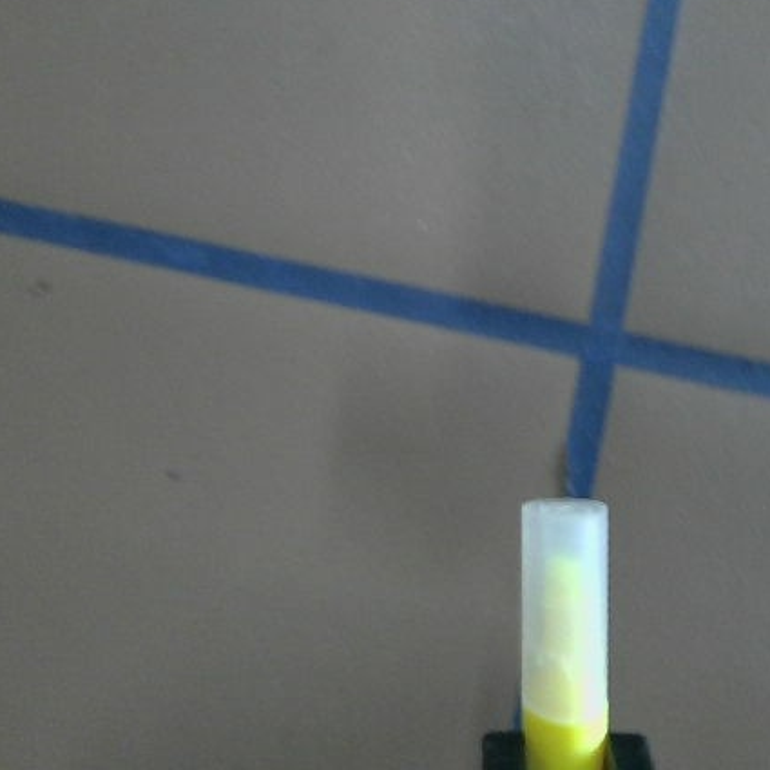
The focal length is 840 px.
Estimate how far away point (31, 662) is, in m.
0.225
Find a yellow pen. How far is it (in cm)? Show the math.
Position in the image: (566, 529)
Edges: (522, 634), (606, 634)
Apparent size = 606 - 522 = 84 px
Physical size ~ 1.4 cm
Depth = focal length * physical size / apparent size = 840 * 1.4 / 84 = 14.0 cm
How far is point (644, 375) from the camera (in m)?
0.240
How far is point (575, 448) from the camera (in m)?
0.236
